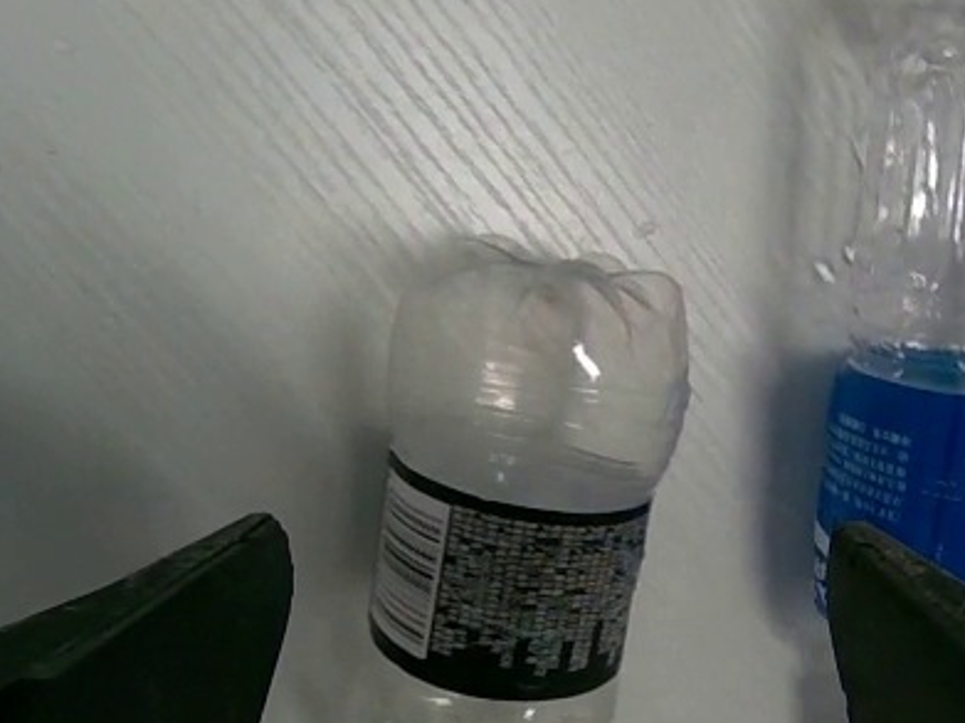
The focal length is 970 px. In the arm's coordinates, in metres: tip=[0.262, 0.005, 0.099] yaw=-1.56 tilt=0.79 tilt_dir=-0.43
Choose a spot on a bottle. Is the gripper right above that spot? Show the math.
Bottle: pixel (539, 378)
Where the gripper would land: (483, 485)
Gap right in the picture ~ 0.014 m
Gap up in the picture ~ 0.019 m
Picture right, in the arm's axes = (cos(yaw), sin(yaw)) = (cos(-1.56), sin(-1.56)) = (0.011, -1.000)
Picture up, in the arm's axes = (-sin(yaw), cos(yaw)) = (1.000, 0.011)
Move = gap right * picture right + gap up * picture up = 0.014 * (0.011, -1.000) + 0.019 * (1.000, 0.011) = (0.019, -0.014) m
Target = tip + move = (0.262, 0.005) + (0.019, -0.014) = (0.281, -0.009) m
Distance to move = sqrt(0.019**2 + (-0.014)**2) = 0.024 m
Lined up (within 0.02 m)? 0.024 >= 0.02, so no
